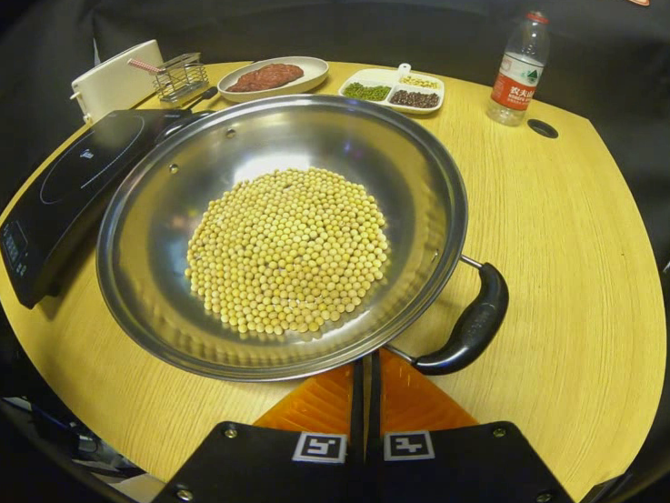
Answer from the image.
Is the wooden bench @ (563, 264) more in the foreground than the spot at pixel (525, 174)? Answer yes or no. Yes
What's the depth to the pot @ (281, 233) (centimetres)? ~22.2 centimetres
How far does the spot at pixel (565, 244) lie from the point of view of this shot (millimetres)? ~219 millimetres
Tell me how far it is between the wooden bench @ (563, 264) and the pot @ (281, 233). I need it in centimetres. ~25.1 centimetres
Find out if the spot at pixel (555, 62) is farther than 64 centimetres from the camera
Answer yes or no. No
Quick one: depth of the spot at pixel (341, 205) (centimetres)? ~23.1 centimetres
